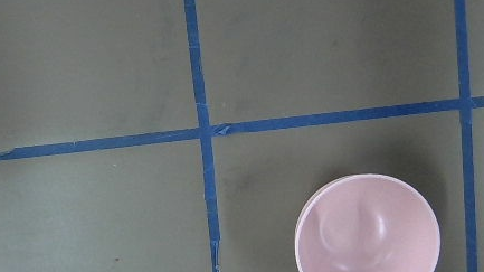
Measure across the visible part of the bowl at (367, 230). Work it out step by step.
Actual size ~ 11.5 cm
Edges: (295, 244), (439, 244)
Apparent size = 439 - 295 = 144 px
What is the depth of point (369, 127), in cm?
46.1
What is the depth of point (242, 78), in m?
0.454
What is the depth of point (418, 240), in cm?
43.3
